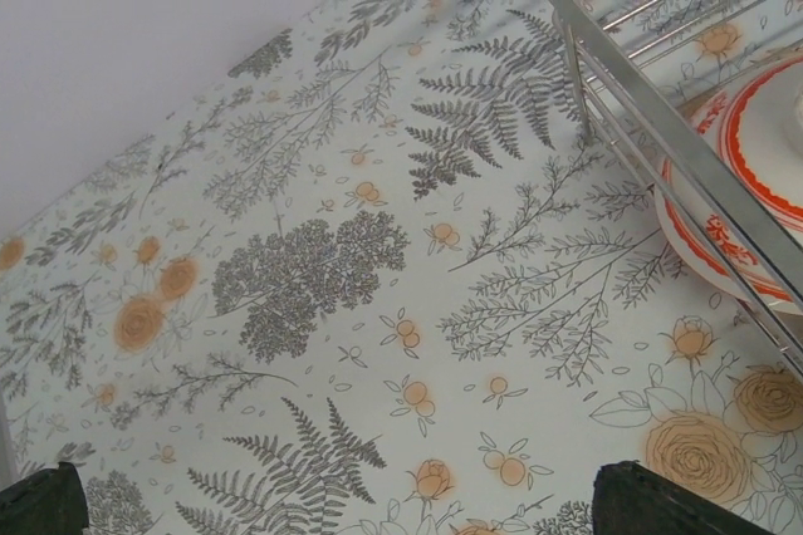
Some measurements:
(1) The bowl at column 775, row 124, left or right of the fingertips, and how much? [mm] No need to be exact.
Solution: The sideways correction needed to align the end effector with the bowl at column 775, row 124 is 162 mm to the right.
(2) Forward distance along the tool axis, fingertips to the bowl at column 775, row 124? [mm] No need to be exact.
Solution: Looking down the gripper's axis, the fingertips are behind the bowl at column 775, row 124 by 137 mm.
